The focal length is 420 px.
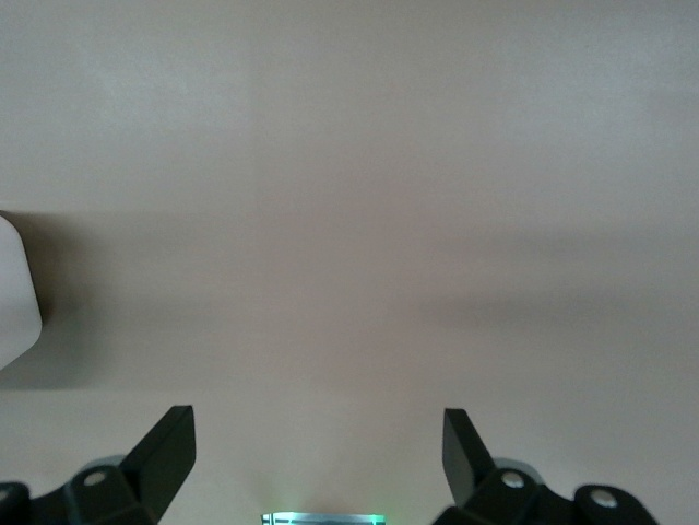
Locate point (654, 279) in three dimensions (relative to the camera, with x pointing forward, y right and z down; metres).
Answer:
(0.550, 0.397, 0.020)

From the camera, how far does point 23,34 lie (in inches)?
18.96

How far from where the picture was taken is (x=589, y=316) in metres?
0.566

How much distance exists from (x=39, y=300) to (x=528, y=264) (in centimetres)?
65.9

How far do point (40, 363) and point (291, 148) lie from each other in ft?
1.568

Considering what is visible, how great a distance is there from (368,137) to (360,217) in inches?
3.82

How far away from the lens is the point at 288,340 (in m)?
0.585

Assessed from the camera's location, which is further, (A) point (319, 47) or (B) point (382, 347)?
(B) point (382, 347)

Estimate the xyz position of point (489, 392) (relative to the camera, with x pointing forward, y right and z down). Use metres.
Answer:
(0.602, 0.196, 0.182)

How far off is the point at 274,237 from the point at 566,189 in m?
0.370

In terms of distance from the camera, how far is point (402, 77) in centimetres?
48.7

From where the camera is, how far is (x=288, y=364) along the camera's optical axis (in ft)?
1.952

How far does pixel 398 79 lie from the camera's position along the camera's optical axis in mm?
488

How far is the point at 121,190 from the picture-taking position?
53.0 centimetres

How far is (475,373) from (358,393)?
0.168m

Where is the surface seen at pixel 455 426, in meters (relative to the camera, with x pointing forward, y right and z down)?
(0.140, 0.034, 0.054)

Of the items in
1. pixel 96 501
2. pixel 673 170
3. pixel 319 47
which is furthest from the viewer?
pixel 673 170

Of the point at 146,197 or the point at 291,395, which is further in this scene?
the point at 291,395

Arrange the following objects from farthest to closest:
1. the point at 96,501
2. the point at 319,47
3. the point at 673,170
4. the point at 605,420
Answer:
the point at 605,420
the point at 673,170
the point at 319,47
the point at 96,501

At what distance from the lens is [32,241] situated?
551 mm

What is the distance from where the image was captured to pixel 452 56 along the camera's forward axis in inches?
18.90

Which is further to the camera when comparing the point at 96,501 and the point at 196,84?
the point at 196,84

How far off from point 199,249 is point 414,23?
37.7cm
